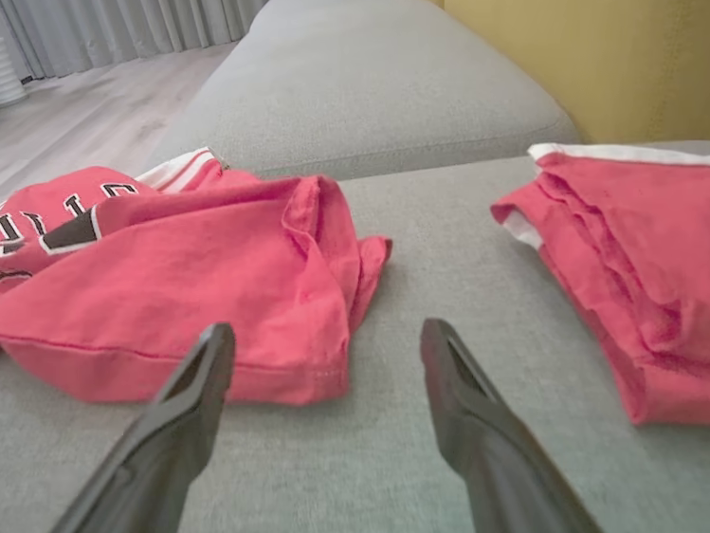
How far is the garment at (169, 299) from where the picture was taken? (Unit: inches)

around 7.6in

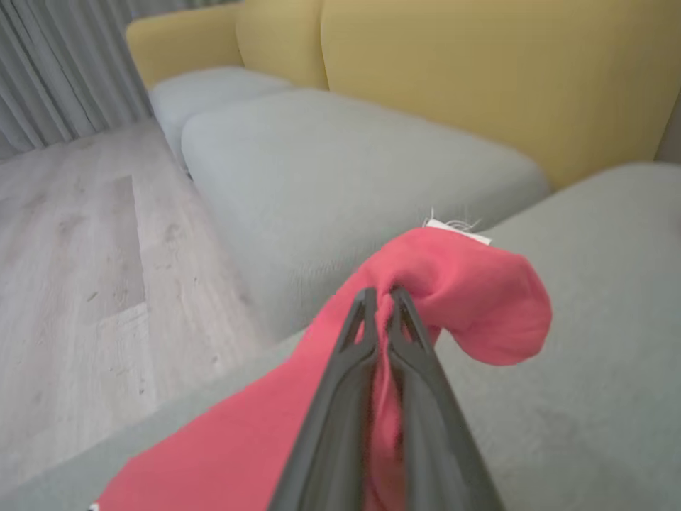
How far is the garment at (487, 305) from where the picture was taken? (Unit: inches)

around 4.6in

